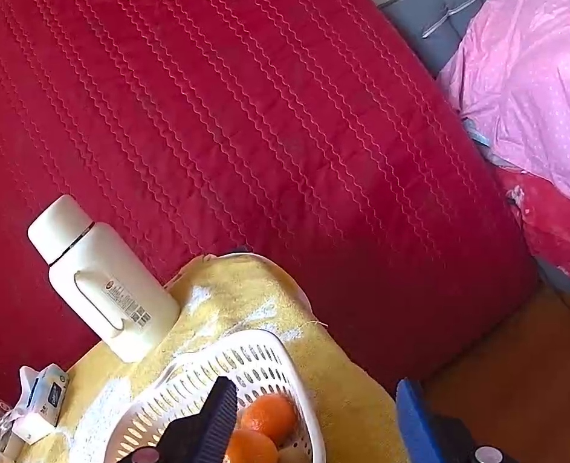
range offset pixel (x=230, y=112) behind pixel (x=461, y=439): 83.3 centimeters
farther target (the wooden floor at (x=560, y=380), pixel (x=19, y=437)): the wooden floor at (x=560, y=380)
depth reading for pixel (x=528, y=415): 70.7 centimeters
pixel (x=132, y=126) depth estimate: 88.4 centimeters
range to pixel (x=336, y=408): 24.6 centimeters
